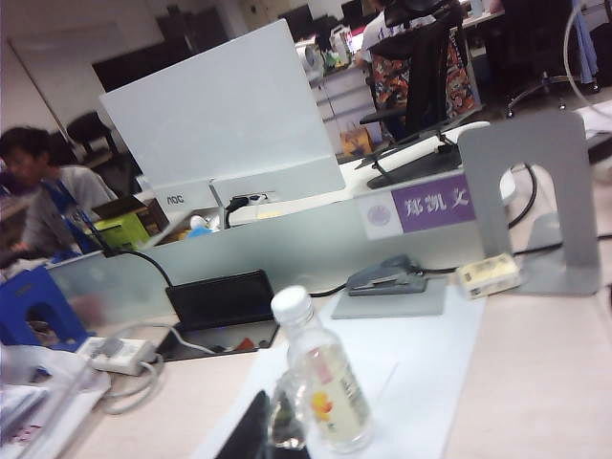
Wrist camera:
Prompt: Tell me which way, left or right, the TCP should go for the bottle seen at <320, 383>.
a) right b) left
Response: a

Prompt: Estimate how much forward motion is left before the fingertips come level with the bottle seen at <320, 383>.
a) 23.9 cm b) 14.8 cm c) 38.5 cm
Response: a

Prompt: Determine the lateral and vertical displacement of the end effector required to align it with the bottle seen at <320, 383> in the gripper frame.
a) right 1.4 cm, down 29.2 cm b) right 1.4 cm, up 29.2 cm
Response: a

